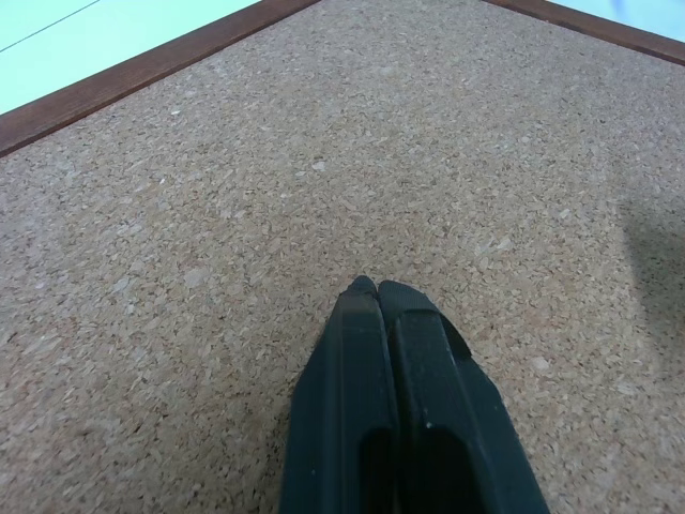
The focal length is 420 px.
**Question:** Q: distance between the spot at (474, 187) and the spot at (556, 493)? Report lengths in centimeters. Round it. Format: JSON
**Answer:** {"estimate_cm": 9}

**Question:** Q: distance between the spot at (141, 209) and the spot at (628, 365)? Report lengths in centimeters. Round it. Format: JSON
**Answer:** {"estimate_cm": 13}

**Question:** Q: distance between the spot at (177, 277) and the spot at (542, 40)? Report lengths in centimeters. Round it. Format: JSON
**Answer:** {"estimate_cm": 20}

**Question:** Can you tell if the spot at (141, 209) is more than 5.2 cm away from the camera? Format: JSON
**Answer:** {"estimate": true}

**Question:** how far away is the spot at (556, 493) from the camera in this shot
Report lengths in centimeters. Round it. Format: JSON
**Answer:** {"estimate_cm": 8}

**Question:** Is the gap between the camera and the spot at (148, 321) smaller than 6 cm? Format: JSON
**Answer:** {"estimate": false}

